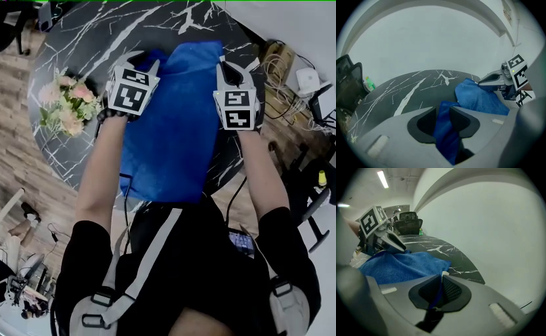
The distance separating the towel at [405, 264] and the spot at [472, 258] is roughly 53 centimetres.
The spot at [397, 252] and the spot at [439, 240] are 24 centimetres apart.
Comparing the towel at [405, 264] and the spot at [430, 281], the more distant object is the towel at [405, 264].
Comparing the spot at [472, 258] with the spot at [414, 232], the object at greater depth is the spot at [414, 232].
